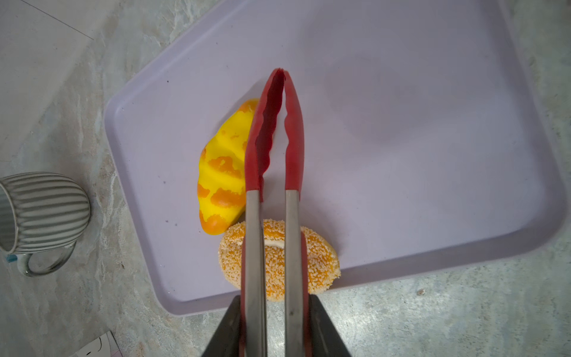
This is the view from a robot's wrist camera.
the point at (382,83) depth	6.3in
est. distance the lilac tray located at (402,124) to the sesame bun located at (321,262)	4.7in
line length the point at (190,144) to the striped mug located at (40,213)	8.1in
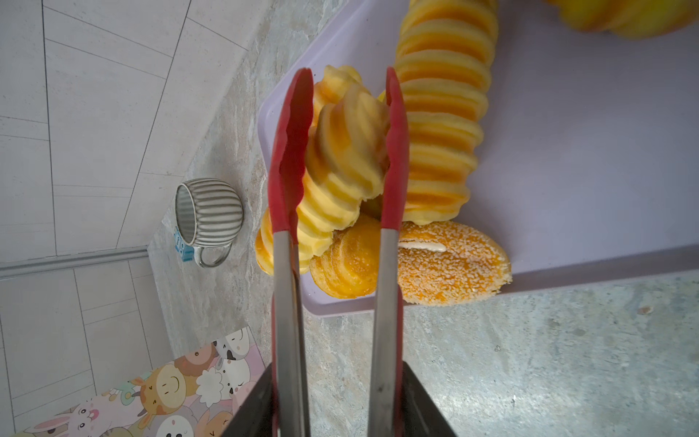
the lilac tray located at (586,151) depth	5.9in
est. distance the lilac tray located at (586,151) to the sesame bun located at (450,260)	4.0in
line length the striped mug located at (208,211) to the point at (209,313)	10.9in
